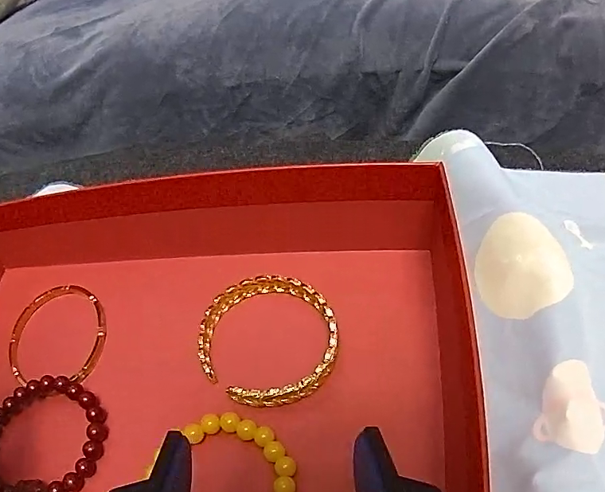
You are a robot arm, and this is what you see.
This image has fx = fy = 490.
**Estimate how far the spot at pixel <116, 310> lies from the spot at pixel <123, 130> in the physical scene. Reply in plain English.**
Approximately 583 mm.

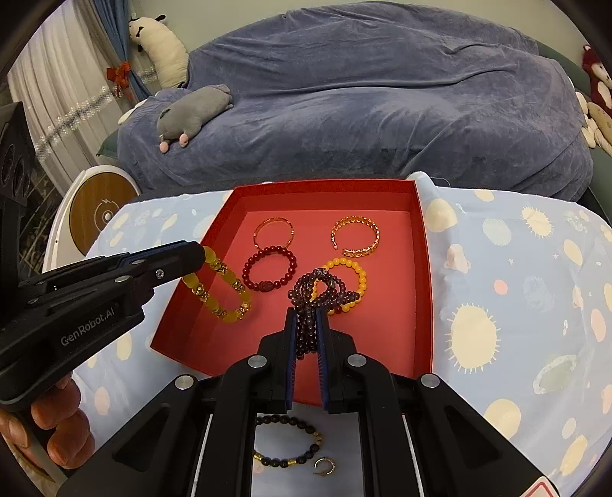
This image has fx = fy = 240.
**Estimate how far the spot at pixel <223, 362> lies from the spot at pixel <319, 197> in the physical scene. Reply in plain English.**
Approximately 227 mm.

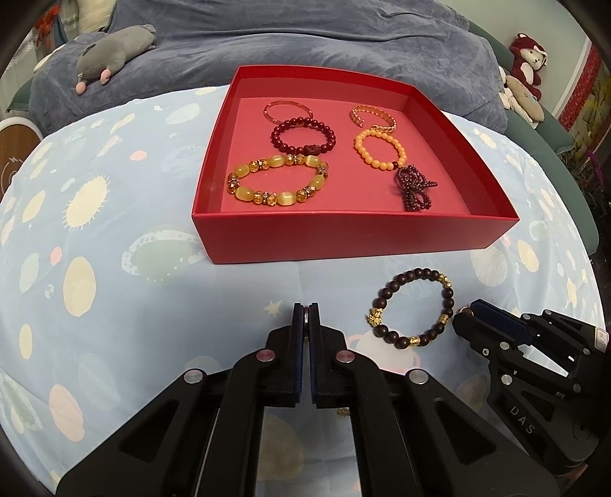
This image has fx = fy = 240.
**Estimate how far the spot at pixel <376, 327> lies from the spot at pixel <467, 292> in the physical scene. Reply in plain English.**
Approximately 90 mm.

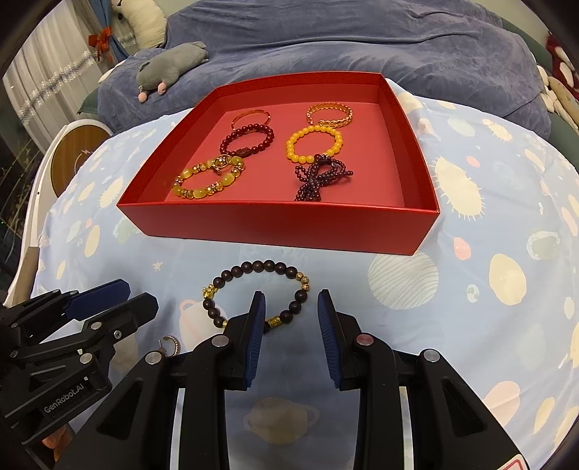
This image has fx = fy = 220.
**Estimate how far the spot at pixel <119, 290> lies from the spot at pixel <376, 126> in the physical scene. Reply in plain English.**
Approximately 301 mm.

